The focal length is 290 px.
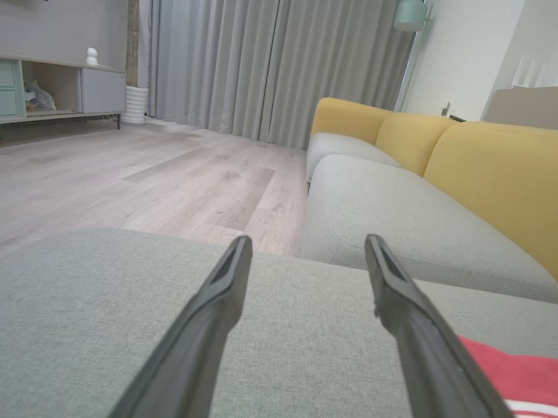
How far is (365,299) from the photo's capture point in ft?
1.028

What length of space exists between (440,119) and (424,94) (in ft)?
3.779

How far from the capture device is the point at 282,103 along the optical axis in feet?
11.395

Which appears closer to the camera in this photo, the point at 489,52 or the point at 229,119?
the point at 489,52

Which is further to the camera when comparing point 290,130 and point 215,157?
point 290,130

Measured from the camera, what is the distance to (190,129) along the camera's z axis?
3.424 metres

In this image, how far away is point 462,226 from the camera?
690 mm

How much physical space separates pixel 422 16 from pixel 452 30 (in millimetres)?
535

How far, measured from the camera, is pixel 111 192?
1.385 metres

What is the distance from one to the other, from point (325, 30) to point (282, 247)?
117.59 inches

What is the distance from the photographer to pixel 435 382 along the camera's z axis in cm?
5.4

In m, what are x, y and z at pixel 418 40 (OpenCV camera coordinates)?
(1.519, -1.847, 2.989)

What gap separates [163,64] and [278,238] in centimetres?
315.3

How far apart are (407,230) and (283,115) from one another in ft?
10.352

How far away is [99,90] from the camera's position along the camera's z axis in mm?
2297

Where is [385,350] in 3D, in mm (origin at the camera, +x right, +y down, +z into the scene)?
(95, 127, 240)

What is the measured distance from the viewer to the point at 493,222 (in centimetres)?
88.7

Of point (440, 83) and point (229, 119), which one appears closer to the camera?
point (440, 83)

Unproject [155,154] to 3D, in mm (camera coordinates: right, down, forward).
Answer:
(-883, -394, 2140)

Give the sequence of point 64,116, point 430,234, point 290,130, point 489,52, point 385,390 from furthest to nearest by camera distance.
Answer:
1. point 290,130
2. point 64,116
3. point 489,52
4. point 430,234
5. point 385,390

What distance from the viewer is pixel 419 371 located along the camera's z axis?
6.0 cm

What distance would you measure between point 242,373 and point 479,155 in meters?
1.234

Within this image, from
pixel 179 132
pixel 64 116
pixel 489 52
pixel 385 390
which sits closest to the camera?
pixel 385 390
